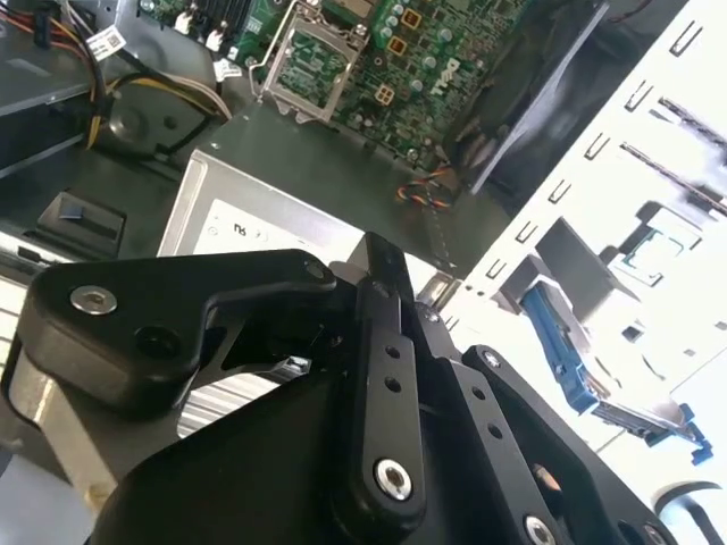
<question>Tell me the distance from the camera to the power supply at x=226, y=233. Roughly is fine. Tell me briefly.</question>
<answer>Estimated at 22 cm.</answer>
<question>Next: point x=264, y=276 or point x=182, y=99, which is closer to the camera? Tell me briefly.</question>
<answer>Closer: point x=264, y=276</answer>
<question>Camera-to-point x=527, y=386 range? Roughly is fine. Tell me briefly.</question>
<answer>11 cm from the camera.</answer>
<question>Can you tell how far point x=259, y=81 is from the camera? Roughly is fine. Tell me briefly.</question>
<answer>Close to 32 cm.</answer>
